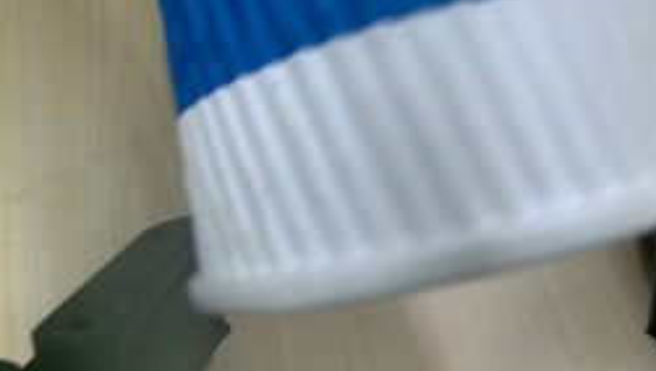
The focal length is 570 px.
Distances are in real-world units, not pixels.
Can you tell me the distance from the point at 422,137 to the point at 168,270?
37 mm

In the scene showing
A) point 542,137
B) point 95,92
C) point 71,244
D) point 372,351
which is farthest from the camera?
point 95,92

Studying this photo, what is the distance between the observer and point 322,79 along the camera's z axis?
0.06 meters

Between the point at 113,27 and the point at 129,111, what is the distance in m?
0.04

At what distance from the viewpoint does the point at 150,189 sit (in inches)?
8.27

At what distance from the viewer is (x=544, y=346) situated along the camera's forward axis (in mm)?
180

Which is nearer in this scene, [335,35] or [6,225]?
[335,35]

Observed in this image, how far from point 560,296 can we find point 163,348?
0.15m

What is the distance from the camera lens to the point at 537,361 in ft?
0.58

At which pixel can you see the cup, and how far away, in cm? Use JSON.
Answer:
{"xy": [422, 64], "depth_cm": 5.9}

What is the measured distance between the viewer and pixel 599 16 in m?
0.06

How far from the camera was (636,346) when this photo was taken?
0.18 metres

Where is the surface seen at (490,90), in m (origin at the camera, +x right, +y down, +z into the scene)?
(0.017, -0.010, 0.058)

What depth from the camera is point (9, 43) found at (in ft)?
0.78

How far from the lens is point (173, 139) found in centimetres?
21.7

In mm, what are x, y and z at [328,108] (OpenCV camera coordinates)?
(0, -8, 63)

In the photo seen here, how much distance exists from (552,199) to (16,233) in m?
0.20

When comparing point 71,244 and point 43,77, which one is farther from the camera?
point 43,77
